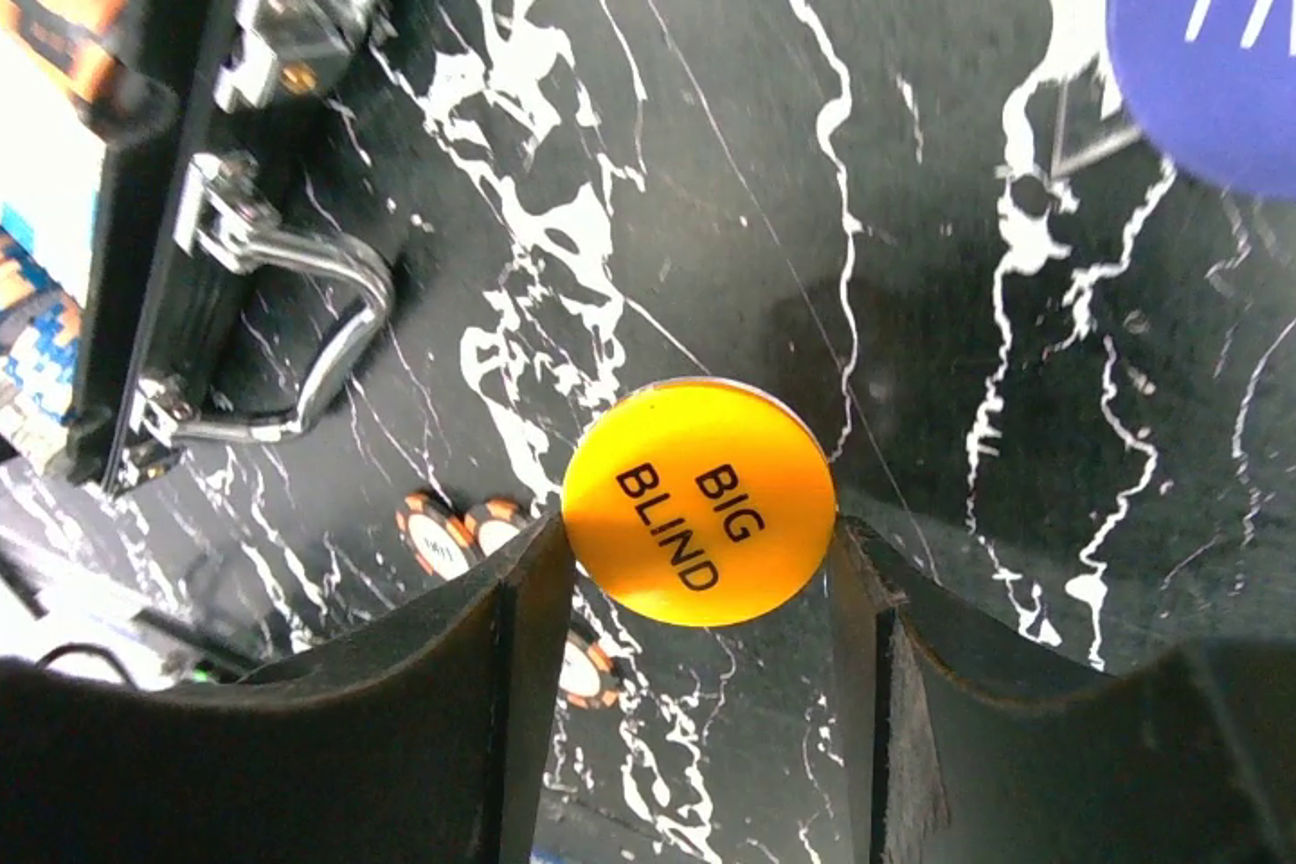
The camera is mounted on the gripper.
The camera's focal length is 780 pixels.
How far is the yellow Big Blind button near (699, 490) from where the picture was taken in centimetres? 13.4 cm.
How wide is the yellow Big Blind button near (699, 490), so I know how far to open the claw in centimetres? 4.7 cm.
